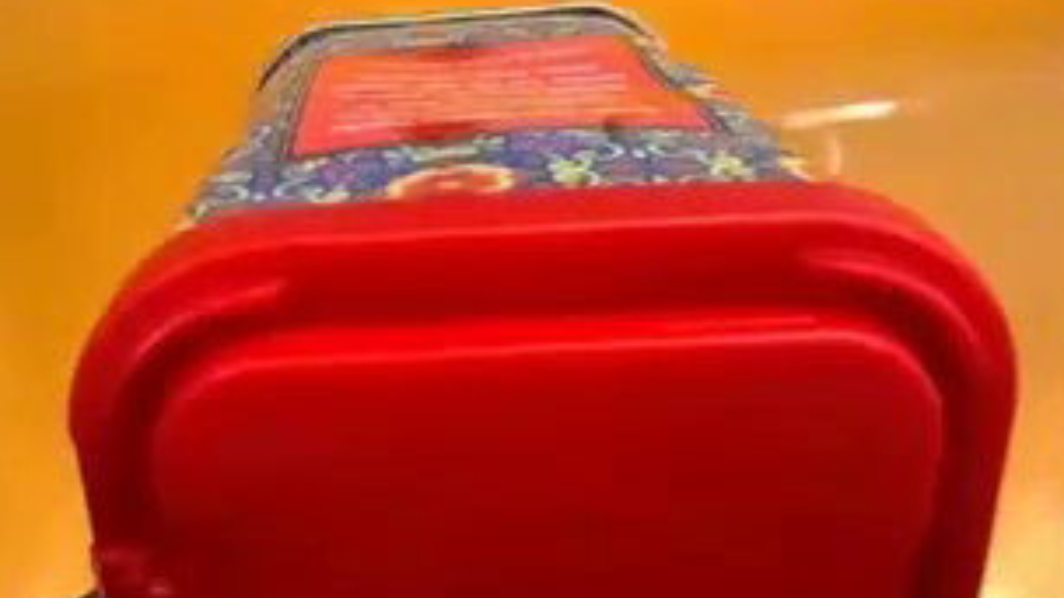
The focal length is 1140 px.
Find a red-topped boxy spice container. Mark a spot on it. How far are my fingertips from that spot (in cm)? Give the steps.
Where the fingertips would meet: at (502, 565), depth ≈ 11.0 cm
Red-topped boxy spice container: at (547, 459), depth ≈ 5.7 cm
Forward = object depth - fingertip depth = 5.7 - 11.0 = -5.3 cm
Right of the fingertips ≈ -0.3 cm
Down from the fingertips ≈ -1.4 cm
Total distance = √(forward² + right² + down²) = √((-5.3)² + (-0.3)² + (-1.4)²) = 5.5 cm
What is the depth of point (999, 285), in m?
0.205
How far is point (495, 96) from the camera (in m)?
0.080
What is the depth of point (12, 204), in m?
0.142
